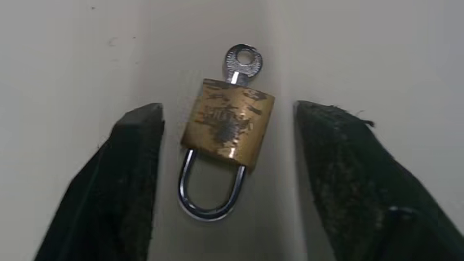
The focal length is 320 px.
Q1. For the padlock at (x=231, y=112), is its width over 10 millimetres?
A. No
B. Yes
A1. B

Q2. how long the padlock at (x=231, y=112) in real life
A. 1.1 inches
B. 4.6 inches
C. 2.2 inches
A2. C

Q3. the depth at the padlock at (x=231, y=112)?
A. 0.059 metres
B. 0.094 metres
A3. B

